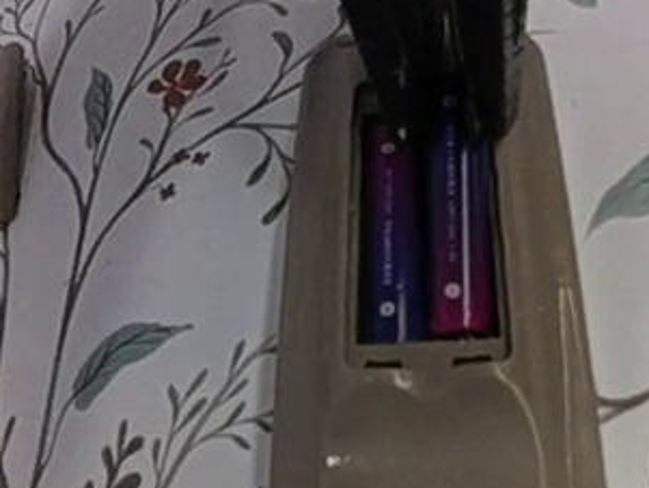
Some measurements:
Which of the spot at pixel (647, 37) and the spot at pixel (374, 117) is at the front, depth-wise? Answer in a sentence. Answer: Between the spot at pixel (647, 37) and the spot at pixel (374, 117), the one closer to the camera is the spot at pixel (374, 117).
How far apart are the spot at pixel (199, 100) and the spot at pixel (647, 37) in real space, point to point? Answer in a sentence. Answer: Measured in 3D, the distance from the spot at pixel (199, 100) to the spot at pixel (647, 37) is 0.107 m.
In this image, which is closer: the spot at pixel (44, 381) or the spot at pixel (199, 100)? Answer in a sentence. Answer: Comparing the spot at pixel (44, 381) and the spot at pixel (199, 100), the smaller distance from the camera belongs to the spot at pixel (44, 381).
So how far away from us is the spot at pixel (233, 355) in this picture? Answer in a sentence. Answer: The camera sees the spot at pixel (233, 355) at a depth of 0.133 m.
